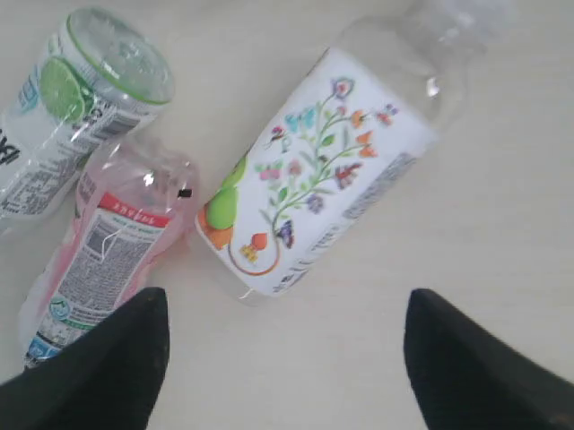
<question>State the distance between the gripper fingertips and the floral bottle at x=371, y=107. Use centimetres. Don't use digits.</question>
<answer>Ten centimetres</answer>
